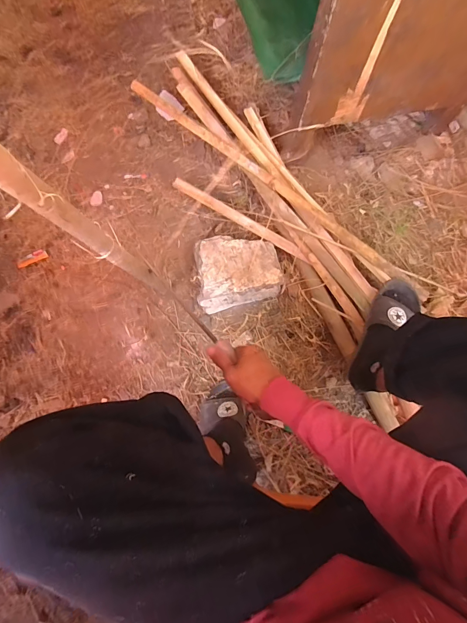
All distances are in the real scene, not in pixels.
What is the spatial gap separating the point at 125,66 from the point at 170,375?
967 millimetres

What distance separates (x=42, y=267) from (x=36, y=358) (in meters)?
0.236

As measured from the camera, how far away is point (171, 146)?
1.010 m

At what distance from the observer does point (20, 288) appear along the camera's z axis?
2.960 feet

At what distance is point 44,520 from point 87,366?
61.9 centimetres

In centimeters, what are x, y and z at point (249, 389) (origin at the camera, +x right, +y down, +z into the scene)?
(2.2, 9.9, 43.7)

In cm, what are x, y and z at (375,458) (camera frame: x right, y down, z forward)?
(14.8, 15.2, 34.6)

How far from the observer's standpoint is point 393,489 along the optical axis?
328 millimetres

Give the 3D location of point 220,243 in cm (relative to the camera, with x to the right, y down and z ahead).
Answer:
(-3.0, -16.6, 83.0)

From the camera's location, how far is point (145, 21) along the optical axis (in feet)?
3.728

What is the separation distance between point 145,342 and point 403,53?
864 millimetres

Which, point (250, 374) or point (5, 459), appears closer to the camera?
point (5, 459)

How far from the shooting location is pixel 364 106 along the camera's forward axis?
80.6 cm

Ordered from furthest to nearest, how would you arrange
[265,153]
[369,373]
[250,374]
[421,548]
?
[265,153]
[369,373]
[250,374]
[421,548]

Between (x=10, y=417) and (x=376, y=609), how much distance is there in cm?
80.6

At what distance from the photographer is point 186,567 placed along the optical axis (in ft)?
1.083

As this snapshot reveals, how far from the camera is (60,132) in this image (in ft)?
3.345

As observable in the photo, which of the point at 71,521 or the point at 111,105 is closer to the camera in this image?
the point at 71,521

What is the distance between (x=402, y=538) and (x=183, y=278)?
28.36 inches

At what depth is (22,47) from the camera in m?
1.110

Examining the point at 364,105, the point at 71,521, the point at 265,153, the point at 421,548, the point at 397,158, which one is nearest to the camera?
the point at 71,521

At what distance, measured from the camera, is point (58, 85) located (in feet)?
3.507

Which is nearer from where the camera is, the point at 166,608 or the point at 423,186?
the point at 166,608
